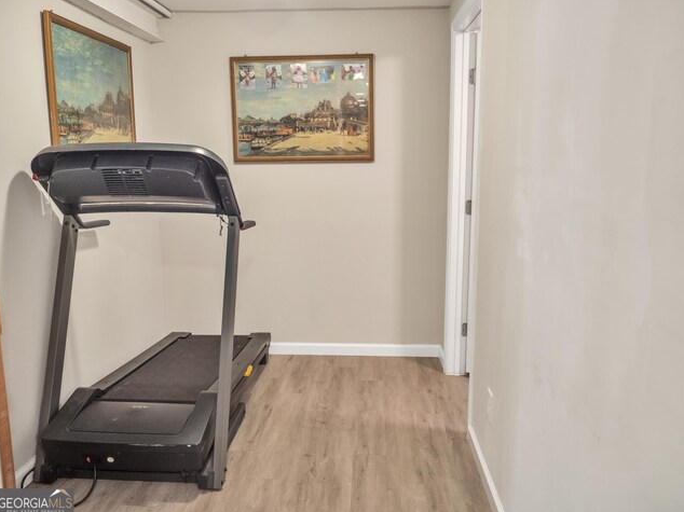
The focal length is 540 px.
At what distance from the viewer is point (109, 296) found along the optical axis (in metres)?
3.18

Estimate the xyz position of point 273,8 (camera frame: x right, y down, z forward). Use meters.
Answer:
(-0.46, -1.67, 3.60)

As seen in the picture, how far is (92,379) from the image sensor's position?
300 centimetres

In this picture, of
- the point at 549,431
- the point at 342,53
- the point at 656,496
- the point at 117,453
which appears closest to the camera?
the point at 656,496

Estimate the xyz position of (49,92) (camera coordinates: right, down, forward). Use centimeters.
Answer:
(-140, -78, 256)

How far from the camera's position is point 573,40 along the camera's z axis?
1.35 metres

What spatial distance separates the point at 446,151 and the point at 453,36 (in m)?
0.75

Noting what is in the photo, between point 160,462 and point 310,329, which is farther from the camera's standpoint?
point 310,329

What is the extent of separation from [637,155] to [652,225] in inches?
5.8

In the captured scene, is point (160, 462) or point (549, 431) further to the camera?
point (160, 462)

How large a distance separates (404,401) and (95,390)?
1.71 metres

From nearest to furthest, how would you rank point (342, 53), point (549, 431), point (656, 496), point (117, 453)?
point (656, 496) < point (549, 431) < point (117, 453) < point (342, 53)

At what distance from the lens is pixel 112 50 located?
10.6 feet

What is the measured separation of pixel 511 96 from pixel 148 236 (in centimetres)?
268

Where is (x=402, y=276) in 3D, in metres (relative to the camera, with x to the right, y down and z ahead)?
(0.44, 0.15, 3.89)

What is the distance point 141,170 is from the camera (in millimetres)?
2170

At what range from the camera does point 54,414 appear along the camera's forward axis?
2.47 metres

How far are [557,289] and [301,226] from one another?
2574 mm

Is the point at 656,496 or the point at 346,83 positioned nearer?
the point at 656,496

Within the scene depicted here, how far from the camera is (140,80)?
144 inches

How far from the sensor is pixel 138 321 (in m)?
3.58

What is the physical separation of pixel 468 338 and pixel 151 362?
6.63 ft

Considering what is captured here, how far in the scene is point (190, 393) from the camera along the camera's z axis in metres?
2.77
